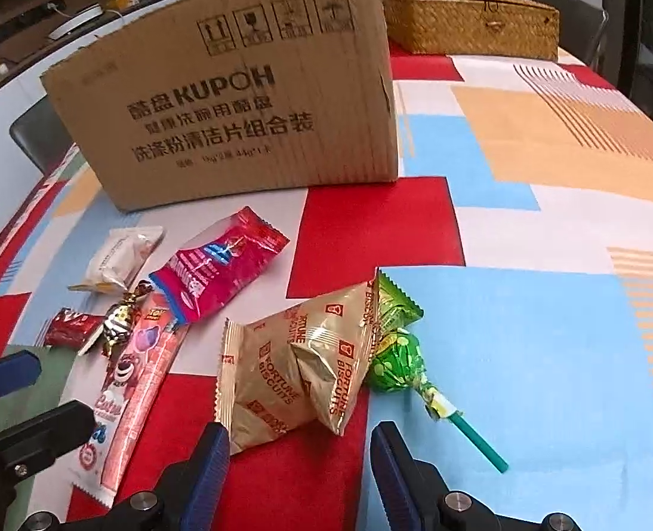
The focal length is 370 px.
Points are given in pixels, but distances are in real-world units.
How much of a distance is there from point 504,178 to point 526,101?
171 mm

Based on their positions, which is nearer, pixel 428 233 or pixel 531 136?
pixel 428 233

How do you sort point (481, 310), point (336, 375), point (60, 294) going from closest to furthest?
1. point (336, 375)
2. point (481, 310)
3. point (60, 294)

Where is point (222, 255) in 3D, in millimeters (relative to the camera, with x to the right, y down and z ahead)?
(-54, -6, 187)

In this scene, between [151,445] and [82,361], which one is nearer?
[151,445]

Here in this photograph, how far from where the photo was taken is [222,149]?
0.233 metres

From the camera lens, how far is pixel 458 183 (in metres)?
0.238

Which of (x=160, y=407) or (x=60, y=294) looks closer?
(x=160, y=407)

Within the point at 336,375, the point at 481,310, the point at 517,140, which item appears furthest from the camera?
the point at 517,140

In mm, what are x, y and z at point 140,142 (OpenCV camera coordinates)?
(-128, -93, 229)

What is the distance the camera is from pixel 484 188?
0.231 meters

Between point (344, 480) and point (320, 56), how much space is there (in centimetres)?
20.5

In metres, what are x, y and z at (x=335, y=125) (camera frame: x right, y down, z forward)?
(0.006, -0.085, 0.212)

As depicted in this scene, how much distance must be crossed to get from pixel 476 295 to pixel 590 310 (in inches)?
2.61

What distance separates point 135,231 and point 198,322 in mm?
98

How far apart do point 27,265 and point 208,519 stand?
35.8cm

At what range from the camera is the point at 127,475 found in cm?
13.7

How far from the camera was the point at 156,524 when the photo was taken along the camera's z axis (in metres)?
0.060

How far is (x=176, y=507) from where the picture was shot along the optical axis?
67 mm

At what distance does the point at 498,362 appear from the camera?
0.491 ft

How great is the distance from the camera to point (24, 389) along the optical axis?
0.184 meters

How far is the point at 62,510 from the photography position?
12.4cm

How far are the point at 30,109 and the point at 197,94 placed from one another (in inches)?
33.31
